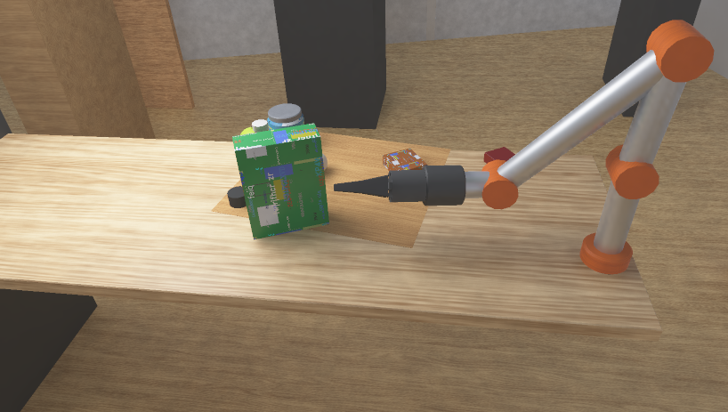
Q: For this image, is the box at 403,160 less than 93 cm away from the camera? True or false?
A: False.
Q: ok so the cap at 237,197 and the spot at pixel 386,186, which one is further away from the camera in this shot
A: The cap at 237,197.
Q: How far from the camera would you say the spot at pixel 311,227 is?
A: 107.5 cm.
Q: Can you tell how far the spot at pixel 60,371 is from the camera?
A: 167.7 cm.
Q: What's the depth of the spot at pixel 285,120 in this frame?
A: 126.3 cm.
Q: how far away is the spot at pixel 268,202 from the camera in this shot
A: 101.1 cm.
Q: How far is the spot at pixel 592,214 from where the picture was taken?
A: 107.8 cm.
